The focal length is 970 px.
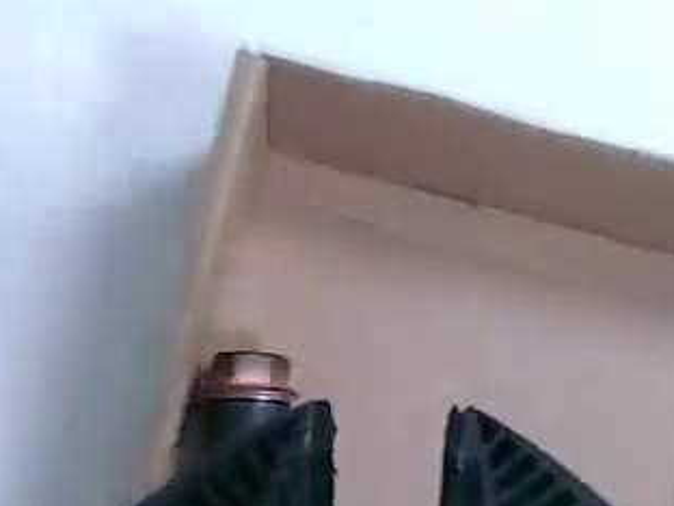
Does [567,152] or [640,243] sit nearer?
[567,152]

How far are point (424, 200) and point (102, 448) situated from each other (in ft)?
0.283

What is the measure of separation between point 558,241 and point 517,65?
0.042 metres

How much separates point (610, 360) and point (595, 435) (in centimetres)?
1.7

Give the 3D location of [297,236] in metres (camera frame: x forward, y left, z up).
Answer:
(0.211, 0.009, 0.003)

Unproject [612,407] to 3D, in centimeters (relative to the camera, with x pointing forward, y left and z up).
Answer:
(21.5, -6.2, -3.5)

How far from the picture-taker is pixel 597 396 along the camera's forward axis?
0.215 metres

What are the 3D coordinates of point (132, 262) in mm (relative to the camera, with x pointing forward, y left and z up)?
(208, 43, -2)

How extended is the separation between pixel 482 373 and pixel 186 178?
0.252 ft

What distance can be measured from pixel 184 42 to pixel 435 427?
100 mm

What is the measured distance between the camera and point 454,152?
0.191m

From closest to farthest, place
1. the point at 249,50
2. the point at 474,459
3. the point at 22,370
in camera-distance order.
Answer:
the point at 474,459 → the point at 249,50 → the point at 22,370

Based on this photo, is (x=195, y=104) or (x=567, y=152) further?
(x=195, y=104)

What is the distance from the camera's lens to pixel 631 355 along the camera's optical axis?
0.218 metres

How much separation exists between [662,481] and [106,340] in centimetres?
12.5

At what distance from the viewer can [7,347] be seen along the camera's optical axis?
0.203 meters

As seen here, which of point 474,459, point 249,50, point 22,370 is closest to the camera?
point 474,459

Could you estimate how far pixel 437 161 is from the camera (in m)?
0.198

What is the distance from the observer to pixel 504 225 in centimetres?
21.8

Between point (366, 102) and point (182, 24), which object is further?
point (182, 24)

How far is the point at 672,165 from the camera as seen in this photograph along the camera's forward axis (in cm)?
17.7

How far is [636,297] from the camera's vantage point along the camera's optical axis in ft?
0.721

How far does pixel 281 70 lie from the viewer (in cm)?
17.1
